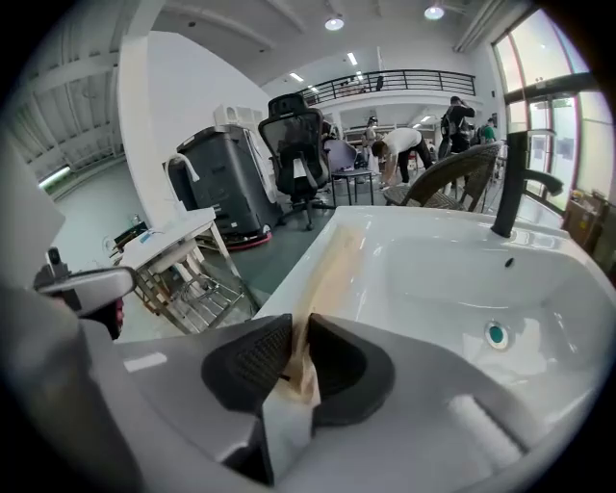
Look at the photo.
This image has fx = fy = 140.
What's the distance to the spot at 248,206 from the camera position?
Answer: 111.2 centimeters
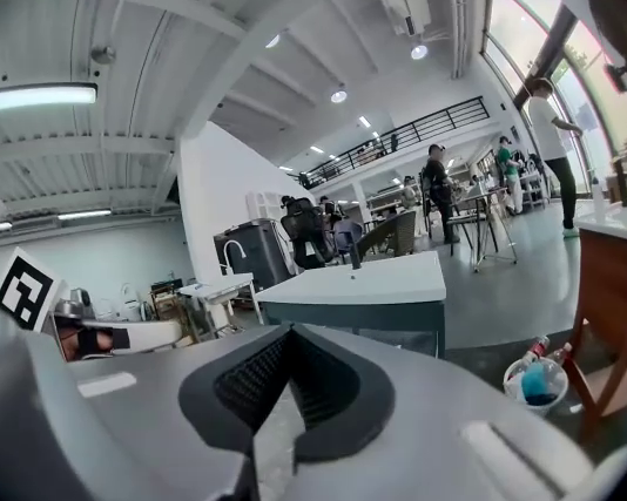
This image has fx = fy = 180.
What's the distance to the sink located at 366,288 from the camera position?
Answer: 52.0 centimeters
